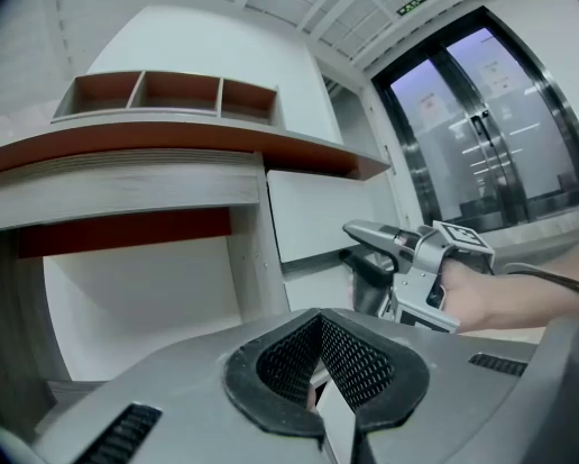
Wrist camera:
Q: By what amount is pixel [463, 166] deeper than pixel [237, 93]? Answer in a sentence.
A: Pixel [463, 166] is farther by 49.5 cm.
Q: By what amount is pixel [424, 135] deeper than pixel [365, 208]? Answer in a sentence.
A: Pixel [424, 135] is farther by 107.3 cm.
Q: By what amount is pixel [404, 185] deeper than pixel [173, 191]? Answer in a sentence.
A: Pixel [404, 185] is farther by 122.6 cm.
Q: How far off is pixel [424, 135] from pixel [237, 93]? Tell me briefly.
A: Best guess: 194.6 cm.
Q: Taking depth into account, what's the distance between pixel [365, 208] and pixel [173, 191]? Tell me briefly.
A: Straight line: 28.7 cm.
Q: What's the depth of pixel [345, 125] in this frame? Answer in a sentence.
A: I'd estimate 202.4 cm.
